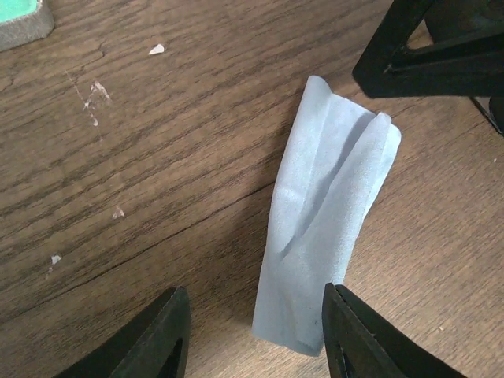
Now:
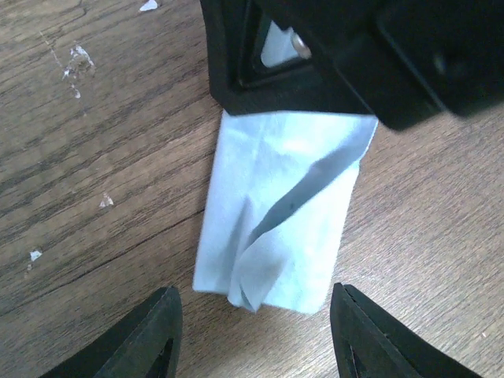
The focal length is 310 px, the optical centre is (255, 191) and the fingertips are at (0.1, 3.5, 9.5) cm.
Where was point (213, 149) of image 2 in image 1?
[209, 169]
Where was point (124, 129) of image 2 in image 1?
[134, 152]
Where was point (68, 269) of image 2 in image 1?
[84, 271]
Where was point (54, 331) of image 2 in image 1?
[71, 326]
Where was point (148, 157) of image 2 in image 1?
[155, 175]
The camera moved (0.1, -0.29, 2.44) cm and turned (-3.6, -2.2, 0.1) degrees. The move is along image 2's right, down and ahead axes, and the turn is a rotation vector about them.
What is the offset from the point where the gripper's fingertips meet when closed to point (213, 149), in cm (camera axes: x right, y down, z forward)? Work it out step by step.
Match in image 1: (209, 169)
Lens distortion: small
Corrected for the turn = (209, 169) rotated by (3.6, 2.2, -0.1) degrees = (221, 150)
Parallax in x = 221 − 213 = 8 px, too small to triangulate
Depth by eye ≈ 13.4 cm
Right of the camera = (x − centre x) × depth / focal length = (213 − 255) × 13.4 / 310 = -1.8 cm
Down from the camera = (y − centre y) × depth / focal length = (149 − 191) × 13.4 / 310 = -1.8 cm
Offset = (right, down, depth) − fingertips = (-1.8, -1.8, 13.4) − (0.1, 3.5, 9.5) = (-1.9, -5.3, 3.9) cm
Between the fingers? no
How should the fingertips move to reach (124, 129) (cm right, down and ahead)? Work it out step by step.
Match in image 1: (134, 152)
Lens distortion: small
Corrected for the turn = (134, 152) rotated by (3.6, 2.2, -0.1) degrees = (146, 133)
Parallax in x = 146 − 124 = 22 px
Pixels from centre = 146 − 255 = -109 px
Depth = (focal length × move right − pixels from centre × move ahead) / parallax = (310 × 0.1 − (-109) × 2.44) / 22 = (31 − (-265.96)) / 22 = 296.96 / 22 = 13.5 cm
Right of the camera = (x − centre x) × depth / focal length = (124 − 255) × 13.5 / 310 = -5.7 cm
Down from the camera = (y − centre y) × depth / focal length = (129 − 191) × 13.5 / 310 = -2.7 cm
Offset = (right, down, depth) − fingertips = (-5.7, -2.7, 13.5) − (0.1, 3.5, 9.5) = (-5.8, -6.2, 4.0) cm
Between the fingers? no
